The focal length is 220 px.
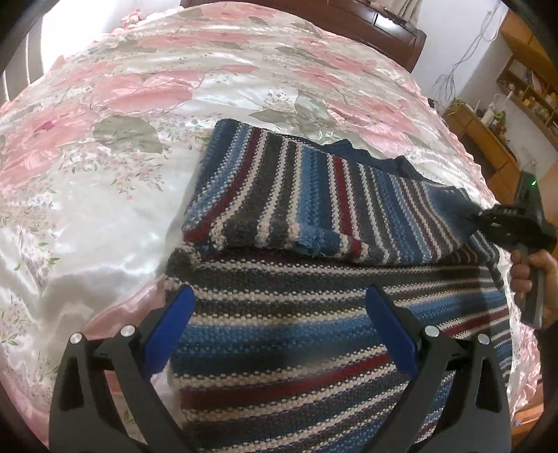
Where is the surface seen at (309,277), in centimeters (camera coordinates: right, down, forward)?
(2.2, 3.8, 16.3)

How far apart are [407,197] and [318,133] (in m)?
0.18

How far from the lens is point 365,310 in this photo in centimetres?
16.2

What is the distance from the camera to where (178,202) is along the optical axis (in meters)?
0.18

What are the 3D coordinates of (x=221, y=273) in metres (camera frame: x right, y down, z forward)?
(-0.041, 0.031, 0.140)

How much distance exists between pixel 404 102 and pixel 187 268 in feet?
3.07

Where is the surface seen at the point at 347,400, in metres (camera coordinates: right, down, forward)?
(0.049, 0.128, 0.114)

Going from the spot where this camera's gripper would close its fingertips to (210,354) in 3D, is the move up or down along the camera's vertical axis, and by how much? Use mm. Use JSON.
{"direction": "down", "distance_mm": 43}

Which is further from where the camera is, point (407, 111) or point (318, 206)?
point (407, 111)

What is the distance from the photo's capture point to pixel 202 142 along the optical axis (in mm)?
230

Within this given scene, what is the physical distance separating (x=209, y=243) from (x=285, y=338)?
8.2 cm

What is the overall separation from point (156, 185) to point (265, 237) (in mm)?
121

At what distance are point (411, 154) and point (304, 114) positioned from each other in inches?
9.96

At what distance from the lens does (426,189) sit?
1.013 feet

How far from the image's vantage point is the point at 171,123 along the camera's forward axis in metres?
0.23

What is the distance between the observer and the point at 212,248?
0.14 meters

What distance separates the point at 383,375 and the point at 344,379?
0.135ft

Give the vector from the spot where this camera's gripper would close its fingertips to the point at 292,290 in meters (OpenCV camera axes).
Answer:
(0.008, 0.011, 0.022)

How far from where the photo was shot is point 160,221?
15.9cm

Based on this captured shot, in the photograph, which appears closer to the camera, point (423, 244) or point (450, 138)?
point (423, 244)

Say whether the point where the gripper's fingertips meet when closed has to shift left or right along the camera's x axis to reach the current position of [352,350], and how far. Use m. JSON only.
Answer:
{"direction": "right", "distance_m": 0.055}

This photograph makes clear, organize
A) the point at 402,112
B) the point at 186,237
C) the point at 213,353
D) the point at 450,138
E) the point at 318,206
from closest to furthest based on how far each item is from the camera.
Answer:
the point at 213,353 < the point at 186,237 < the point at 318,206 < the point at 402,112 < the point at 450,138

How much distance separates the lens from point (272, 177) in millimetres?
208

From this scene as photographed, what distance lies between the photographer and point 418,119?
0.59 metres

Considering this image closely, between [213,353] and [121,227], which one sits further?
[121,227]

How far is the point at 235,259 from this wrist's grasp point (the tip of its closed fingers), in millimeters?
40

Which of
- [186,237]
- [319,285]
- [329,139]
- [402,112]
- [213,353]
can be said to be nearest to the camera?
[213,353]
